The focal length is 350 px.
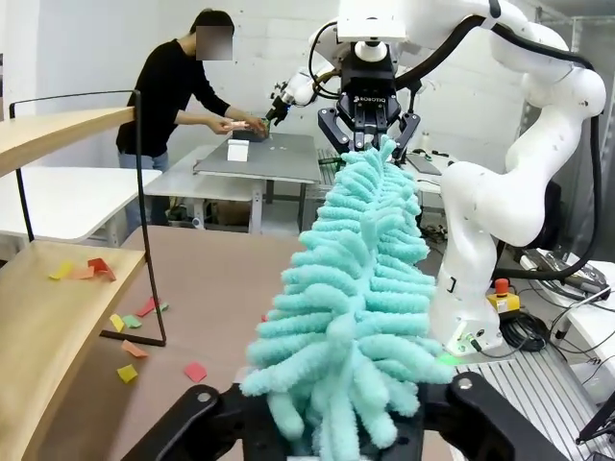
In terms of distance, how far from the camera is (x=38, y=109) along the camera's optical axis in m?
1.26

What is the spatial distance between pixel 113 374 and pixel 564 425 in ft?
2.72

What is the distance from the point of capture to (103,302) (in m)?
0.31

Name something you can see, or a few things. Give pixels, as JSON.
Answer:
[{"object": "tuft", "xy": [336, 384]}]

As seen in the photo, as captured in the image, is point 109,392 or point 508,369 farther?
point 508,369

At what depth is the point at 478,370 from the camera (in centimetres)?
65.2

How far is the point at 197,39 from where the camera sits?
1.43 metres

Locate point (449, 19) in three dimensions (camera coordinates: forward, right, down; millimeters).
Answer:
(404, 201, -310)

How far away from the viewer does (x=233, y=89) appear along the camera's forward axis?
2922 mm

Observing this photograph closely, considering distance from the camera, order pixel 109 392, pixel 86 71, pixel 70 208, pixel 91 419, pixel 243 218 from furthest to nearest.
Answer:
pixel 243 218
pixel 86 71
pixel 70 208
pixel 109 392
pixel 91 419

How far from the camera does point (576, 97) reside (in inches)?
19.33

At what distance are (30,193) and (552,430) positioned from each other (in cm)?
163.4

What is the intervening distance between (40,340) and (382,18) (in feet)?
1.60

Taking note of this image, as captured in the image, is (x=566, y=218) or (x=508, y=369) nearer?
(x=508, y=369)

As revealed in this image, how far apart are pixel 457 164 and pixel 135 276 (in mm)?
619

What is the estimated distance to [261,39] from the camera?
9.051 ft

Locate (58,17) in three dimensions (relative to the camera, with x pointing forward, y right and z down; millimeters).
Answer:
(1174, -1284, -1115)

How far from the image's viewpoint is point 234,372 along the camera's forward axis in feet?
1.48
